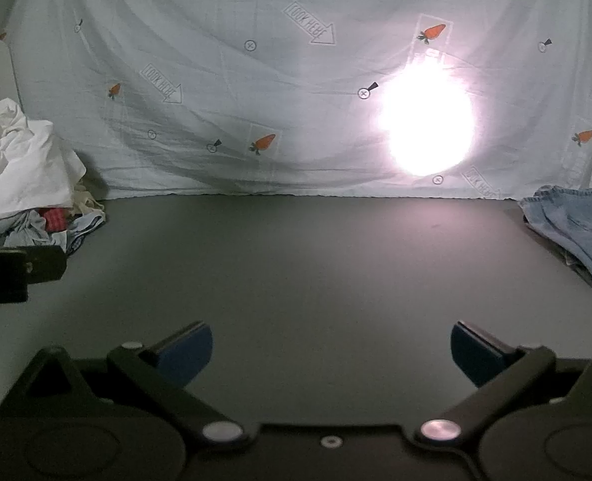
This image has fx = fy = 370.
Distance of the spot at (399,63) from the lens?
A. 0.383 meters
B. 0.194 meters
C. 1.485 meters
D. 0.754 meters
D. 0.754 meters
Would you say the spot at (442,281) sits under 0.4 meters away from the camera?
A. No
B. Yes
A. No
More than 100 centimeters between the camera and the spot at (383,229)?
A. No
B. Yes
A. No
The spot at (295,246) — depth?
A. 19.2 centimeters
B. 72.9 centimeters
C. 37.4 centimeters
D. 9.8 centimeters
B. 72.9 centimeters
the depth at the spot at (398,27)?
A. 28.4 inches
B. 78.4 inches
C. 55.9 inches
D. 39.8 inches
A. 28.4 inches
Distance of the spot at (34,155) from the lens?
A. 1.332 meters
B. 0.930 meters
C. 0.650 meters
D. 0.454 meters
C. 0.650 meters
